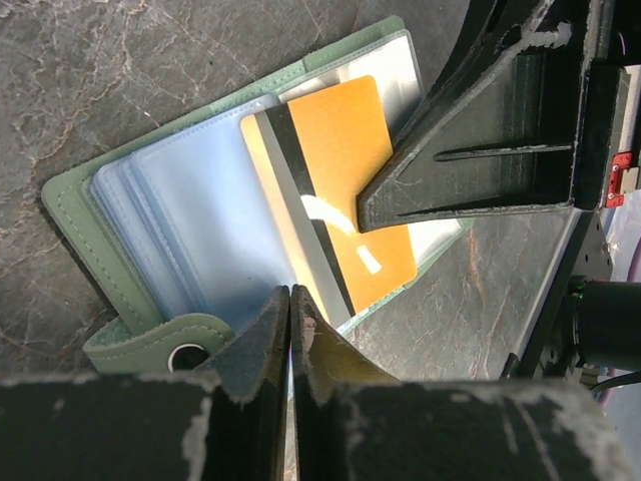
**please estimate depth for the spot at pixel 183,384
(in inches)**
Approx. 1.3 in.

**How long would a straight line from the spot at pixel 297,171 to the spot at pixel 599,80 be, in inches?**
Approx. 4.2 in.

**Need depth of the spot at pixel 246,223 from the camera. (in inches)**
Approx. 5.5 in.

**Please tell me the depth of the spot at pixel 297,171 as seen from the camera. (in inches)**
Approx. 6.0 in.

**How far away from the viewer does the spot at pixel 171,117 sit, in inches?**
Approx. 5.3 in.

